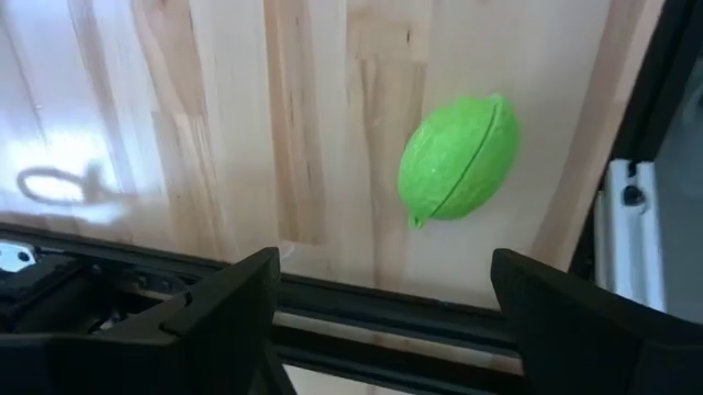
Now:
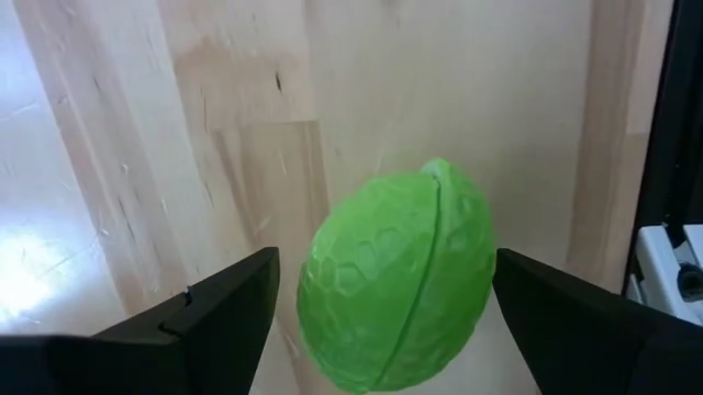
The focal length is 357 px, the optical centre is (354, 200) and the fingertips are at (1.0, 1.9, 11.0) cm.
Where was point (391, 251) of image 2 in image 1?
[464, 132]
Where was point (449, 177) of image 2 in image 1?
[501, 101]
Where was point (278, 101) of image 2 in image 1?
[405, 48]
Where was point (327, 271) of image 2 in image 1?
[425, 139]
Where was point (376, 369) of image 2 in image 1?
[445, 192]
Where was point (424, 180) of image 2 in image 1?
[487, 102]
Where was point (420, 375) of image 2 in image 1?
[466, 204]
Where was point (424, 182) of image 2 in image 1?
[487, 103]
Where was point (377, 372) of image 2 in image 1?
[445, 195]
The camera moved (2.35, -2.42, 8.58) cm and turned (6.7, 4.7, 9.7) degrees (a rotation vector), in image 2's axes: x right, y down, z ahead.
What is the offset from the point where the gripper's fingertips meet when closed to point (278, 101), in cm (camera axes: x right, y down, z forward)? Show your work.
In image 1: (405, 48)
Lens distortion: small
Corrected for the turn = (405, 48) rotated by (-6.7, -4.7, -9.7) degrees = (352, 92)
Parallax in x = 352 − 278 = 74 px
Pixels from centre = 352 − 354 = -2 px
Depth = (focal length × move right − pixels from centre × move ahead) ÷ parallax = (357 × 2.35 − (-2) × 8.58) ÷ 74 = (838.95 − (-17.16)) ÷ 74 = 856.11 ÷ 74 = 11.6 cm
Right of the camera = (x − centre x) × depth ÷ focal length = (278 − 354) × 11.6 ÷ 357 = -2.5 cm
Down from the camera = (y − centre y) × depth ÷ focal length = (101 − 200) × 11.6 ÷ 357 = -3.2 cm
Offset = (right, down, depth) − fingertips = (-2.5, -3.2, 11.6) − (1.0, 1.9, 11.0) = (-3.5, -5.1, 0.6) cm
Is that point where the fingertips would close? no
